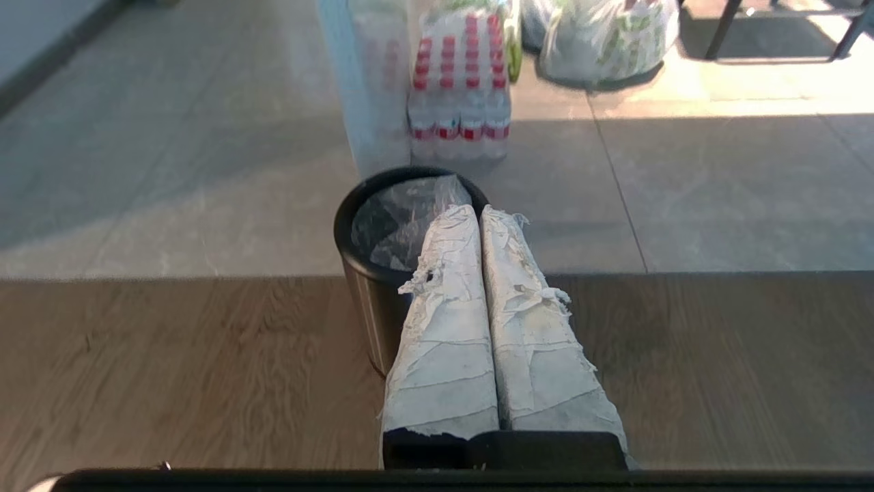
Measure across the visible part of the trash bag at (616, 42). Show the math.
Physical size: about 37.6 cm
Endpoints: (544, 42), (672, 42)
Size in pixels = 672 - 544 = 128 px
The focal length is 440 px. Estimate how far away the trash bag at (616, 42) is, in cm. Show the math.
Distance from the camera = focal length * physical size / size in pixels = 440 * 37.6 / 128 = 129.2 cm
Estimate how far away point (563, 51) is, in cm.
134.5
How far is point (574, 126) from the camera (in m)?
1.25
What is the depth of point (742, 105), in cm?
128.3
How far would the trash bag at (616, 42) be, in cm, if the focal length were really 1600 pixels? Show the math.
Distance from the camera = focal length * physical size / size in pixels = 1600 * 37.6 / 128 = 470.0 cm
